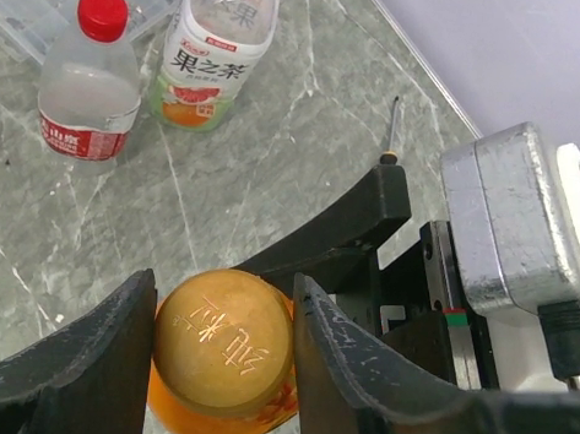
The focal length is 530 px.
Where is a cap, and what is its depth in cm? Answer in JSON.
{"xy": [101, 4], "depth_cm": 33.7}
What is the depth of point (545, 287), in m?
0.112
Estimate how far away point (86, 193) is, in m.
0.529
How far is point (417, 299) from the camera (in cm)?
20.5
